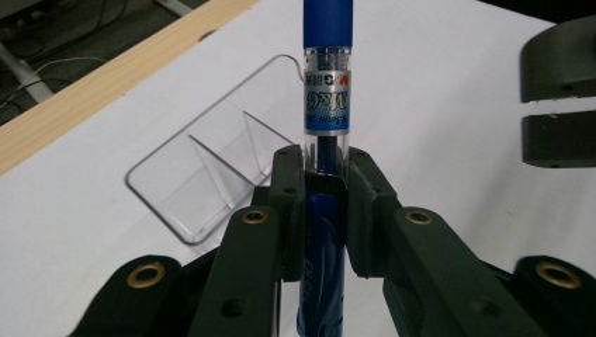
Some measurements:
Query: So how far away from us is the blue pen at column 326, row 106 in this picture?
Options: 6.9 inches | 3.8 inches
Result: 3.8 inches
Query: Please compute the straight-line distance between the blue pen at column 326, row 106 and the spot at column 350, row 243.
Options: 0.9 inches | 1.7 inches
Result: 1.7 inches
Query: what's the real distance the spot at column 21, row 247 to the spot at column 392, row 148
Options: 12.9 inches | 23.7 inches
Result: 12.9 inches
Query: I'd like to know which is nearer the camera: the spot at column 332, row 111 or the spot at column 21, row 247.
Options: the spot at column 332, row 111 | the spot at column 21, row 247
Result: the spot at column 332, row 111
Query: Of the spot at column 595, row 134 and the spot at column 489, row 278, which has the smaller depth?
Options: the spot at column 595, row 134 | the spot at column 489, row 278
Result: the spot at column 489, row 278
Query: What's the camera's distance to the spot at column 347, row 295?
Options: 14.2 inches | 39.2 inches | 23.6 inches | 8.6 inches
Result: 8.6 inches
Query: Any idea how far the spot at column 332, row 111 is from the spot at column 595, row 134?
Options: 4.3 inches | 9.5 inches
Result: 4.3 inches
